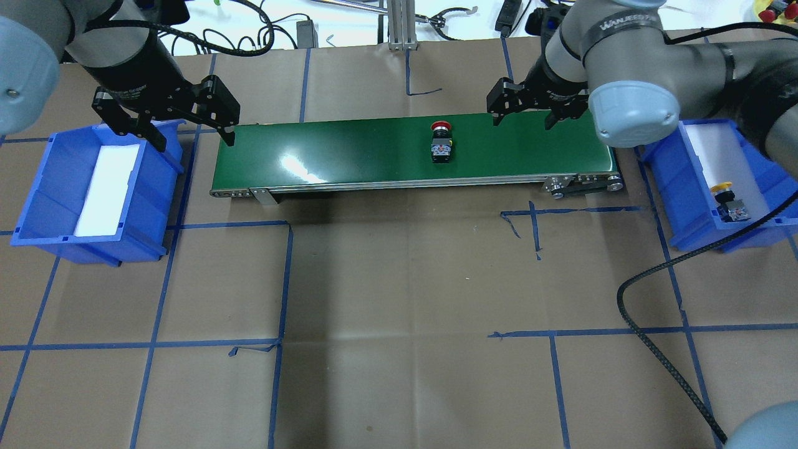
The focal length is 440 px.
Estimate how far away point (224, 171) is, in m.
0.87
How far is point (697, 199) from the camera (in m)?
0.76
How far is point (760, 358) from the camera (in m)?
0.74
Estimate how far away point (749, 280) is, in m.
0.80
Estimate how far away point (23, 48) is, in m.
0.27
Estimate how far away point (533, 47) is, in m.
1.05
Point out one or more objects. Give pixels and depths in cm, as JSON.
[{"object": "yellow push button", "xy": [730, 210], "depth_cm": 79.7}, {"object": "aluminium frame post", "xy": [401, 14], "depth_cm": 97.4}, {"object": "black power adapter", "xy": [307, 33], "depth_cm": 120.9}]
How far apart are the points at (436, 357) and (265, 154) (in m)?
0.52
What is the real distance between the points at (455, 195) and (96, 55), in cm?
64.6
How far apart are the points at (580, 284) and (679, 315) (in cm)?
17.5
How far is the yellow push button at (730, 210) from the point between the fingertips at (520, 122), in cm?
43.2
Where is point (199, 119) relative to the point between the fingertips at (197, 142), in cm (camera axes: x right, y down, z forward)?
3.5, -1.4, -6.8
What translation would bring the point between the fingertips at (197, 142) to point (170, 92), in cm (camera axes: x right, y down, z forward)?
2.6, -3.1, -11.5
